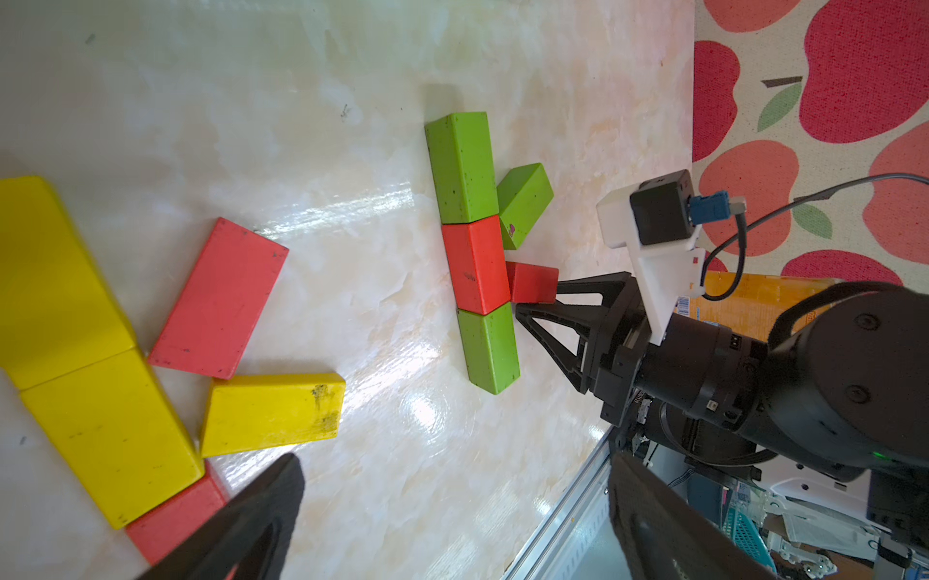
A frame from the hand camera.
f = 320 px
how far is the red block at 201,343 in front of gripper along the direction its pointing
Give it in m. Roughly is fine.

Roughly 0.05 m ahead of the tips.

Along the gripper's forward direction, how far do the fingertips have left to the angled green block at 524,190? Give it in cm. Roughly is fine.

18 cm along the approach axis.

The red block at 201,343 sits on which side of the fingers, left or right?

My answer: left.

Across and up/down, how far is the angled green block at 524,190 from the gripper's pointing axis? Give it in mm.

It's 48 mm to the right and 38 mm up in the gripper's frame.

